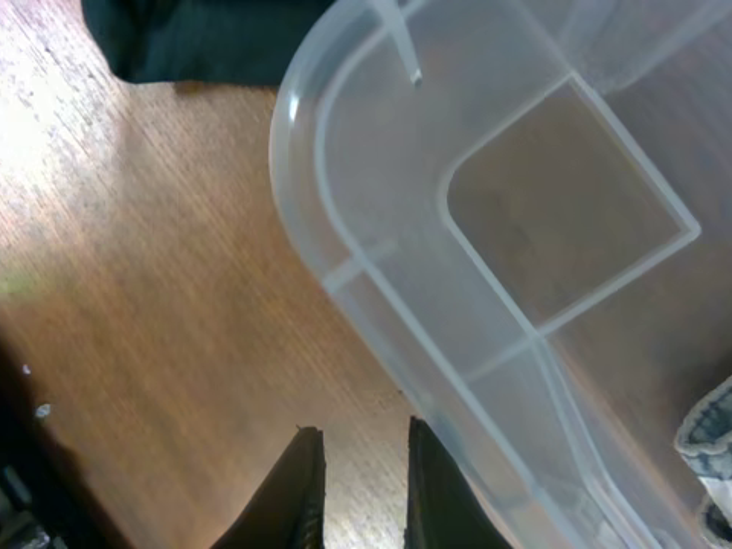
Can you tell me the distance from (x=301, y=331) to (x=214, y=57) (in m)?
0.122

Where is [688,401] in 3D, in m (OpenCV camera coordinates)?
(0.126, 0.050, 0.198)

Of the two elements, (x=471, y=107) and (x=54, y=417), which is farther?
(x=54, y=417)

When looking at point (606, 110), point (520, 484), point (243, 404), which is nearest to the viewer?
point (606, 110)

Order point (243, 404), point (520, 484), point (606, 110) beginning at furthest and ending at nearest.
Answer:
1. point (243, 404)
2. point (520, 484)
3. point (606, 110)

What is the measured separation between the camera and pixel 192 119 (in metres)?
0.220

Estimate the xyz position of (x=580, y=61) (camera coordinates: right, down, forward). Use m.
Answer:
(0.081, -0.081, 0.190)

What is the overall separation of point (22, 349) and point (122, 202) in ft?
0.329

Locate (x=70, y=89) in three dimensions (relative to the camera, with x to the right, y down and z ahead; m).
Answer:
(-0.141, -0.088, 0.228)

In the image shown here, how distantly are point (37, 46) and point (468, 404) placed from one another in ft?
0.855

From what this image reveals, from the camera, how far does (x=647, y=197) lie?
0.630 ft

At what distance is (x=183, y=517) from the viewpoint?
9.66 inches

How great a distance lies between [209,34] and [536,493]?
0.762ft

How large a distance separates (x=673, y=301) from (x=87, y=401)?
272mm

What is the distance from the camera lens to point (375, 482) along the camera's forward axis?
0.226 metres

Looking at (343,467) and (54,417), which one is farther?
(54,417)

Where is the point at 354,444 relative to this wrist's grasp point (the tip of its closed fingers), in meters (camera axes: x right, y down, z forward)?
(-0.001, 0.043, 0.130)

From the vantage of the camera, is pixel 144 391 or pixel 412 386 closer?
pixel 412 386

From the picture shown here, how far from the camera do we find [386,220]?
0.209 metres

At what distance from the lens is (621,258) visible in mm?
196

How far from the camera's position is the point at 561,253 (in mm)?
200

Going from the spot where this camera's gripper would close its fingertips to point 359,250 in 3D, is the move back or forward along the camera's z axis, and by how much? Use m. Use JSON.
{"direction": "forward", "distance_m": 0.118}

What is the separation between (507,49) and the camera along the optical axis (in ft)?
0.631

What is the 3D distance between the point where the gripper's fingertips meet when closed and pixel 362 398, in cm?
12.9

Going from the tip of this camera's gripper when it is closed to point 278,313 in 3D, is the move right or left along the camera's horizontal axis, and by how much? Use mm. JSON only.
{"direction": "left", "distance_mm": 36}

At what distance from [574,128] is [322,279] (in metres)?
0.118

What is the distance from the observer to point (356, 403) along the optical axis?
0.223 meters
